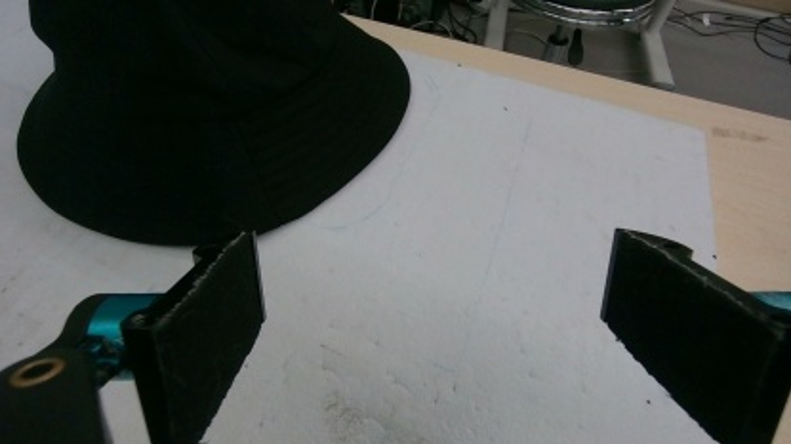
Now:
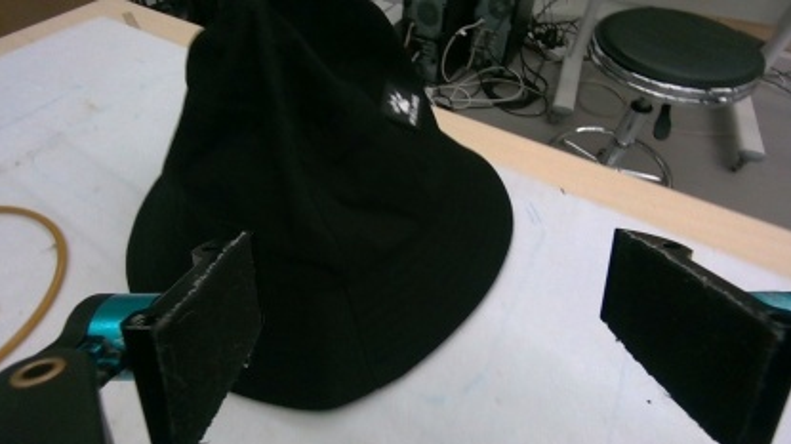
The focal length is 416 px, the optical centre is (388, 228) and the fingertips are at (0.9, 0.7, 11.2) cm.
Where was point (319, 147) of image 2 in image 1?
out of view
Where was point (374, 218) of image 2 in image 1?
[262, 60]
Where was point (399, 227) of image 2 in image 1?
[289, 72]
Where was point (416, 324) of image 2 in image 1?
[314, 166]
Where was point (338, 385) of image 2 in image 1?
[241, 218]
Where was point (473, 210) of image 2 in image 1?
[368, 71]
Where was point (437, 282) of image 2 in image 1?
[333, 130]
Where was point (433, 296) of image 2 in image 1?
[330, 141]
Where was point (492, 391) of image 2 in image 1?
[392, 216]
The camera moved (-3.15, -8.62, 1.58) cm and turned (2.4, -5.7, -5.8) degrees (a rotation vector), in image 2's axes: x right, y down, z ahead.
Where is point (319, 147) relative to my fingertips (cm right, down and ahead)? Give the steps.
Match in image 1: out of view, so can't triangulate
Depth by eye ≈ 21.8 cm
Right of the camera = (x - centre x) × depth / focal length = (319 - 388) × 21.8 / 416 = -3.6 cm
Down from the camera = (y - centre y) × depth / focal length = (147 - 228) × 21.8 / 416 = -4.2 cm
Offset = (right, down, depth) - fingertips = (-3.6, -4.2, 21.8) - (0.9, 0.7, 11.2) = (-4.5, -4.9, 10.6) cm
If I closed now, would that point be between the fingertips? no
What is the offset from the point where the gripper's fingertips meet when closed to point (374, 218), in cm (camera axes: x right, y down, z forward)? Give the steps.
Match in image 1: (262, 60)
Lens distortion: small
Corrected for the turn = (262, 60) rotated by (-2.4, 5.7, 5.8) degrees = (323, 74)
Shift in y = 74 - 218 = -144 px
Pixels from centre = 74 - 228 = -154 px
Depth = (focal length × move down - pixels from centre × move ahead) / shift = (416 × (-8.62) - (-154) × 1.58) / (-144) = (-3585.92 - (-243.32)) / (-144) = -3342.6 / (-144) = 23.2 cm
Right of the camera = (x - centre x) × depth / focal length = (374 - 388) × 23.2 / 416 = -0.8 cm
Down from the camera = (y - centre y) × depth / focal length = (218 - 228) × 23.2 / 416 = -0.6 cm
Offset = (right, down, depth) - fingertips = (-0.8, -0.6, 23.2) - (0.9, 0.7, 11.2) = (-1.7, -1.3, 12.0) cm
If I closed now, would that point be between the fingertips? no
